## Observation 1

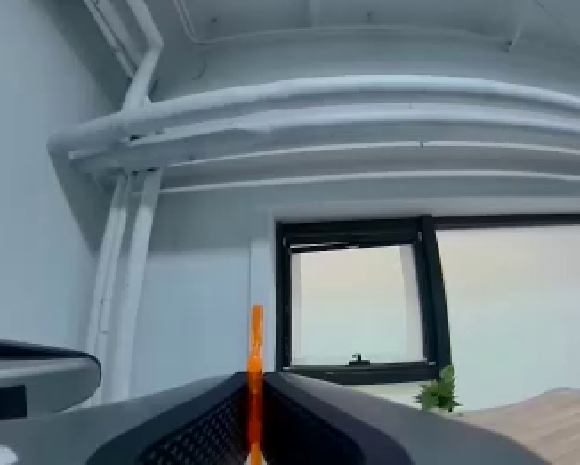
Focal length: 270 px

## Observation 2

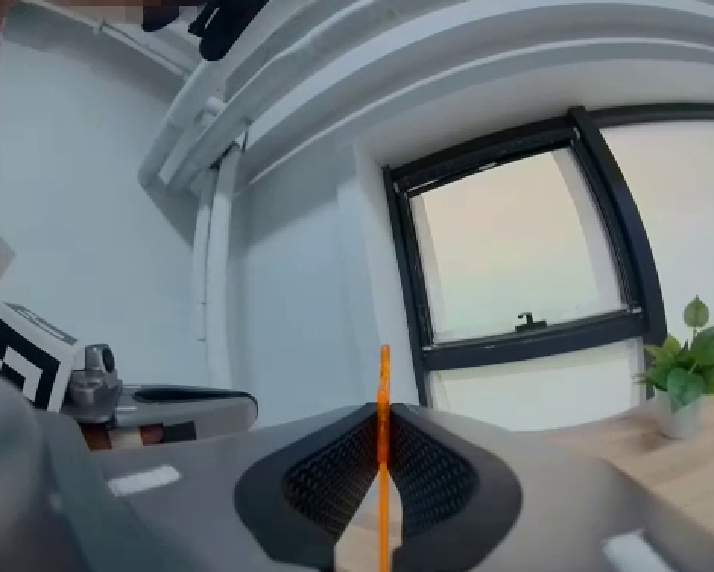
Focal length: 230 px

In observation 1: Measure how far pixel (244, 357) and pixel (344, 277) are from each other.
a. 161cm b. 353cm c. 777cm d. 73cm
d
